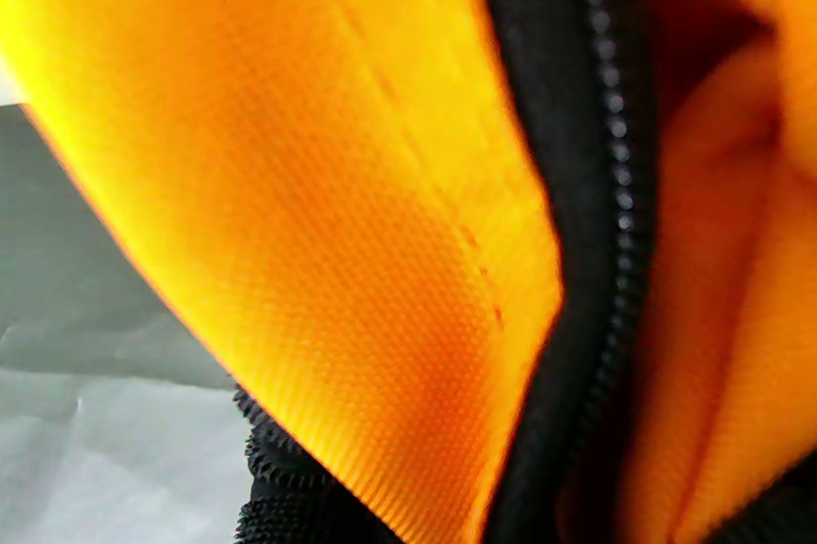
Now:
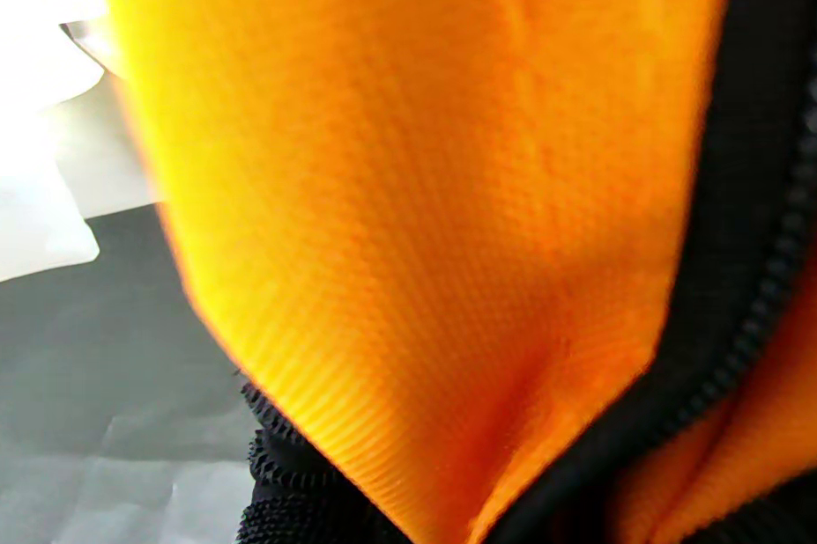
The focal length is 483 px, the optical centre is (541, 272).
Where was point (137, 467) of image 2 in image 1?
[37, 379]
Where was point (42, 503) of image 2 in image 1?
out of view
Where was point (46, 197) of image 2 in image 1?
out of view
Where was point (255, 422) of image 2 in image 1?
[170, 339]
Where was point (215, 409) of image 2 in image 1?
[127, 324]
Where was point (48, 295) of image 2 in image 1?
out of view
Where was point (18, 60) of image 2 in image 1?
out of view
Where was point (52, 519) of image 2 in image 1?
out of view
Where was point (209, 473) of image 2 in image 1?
[119, 388]
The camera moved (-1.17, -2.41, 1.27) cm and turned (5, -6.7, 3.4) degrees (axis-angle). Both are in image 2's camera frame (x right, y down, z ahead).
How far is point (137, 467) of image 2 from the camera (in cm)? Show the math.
Match in image 1: (37, 379)
Lens distortion: too large to triangulate
Estimated depth ≈ 44.2 cm
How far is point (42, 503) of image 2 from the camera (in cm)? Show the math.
Match in image 1: out of view, so can't triangulate
Estimated depth ≈ 40.6 cm
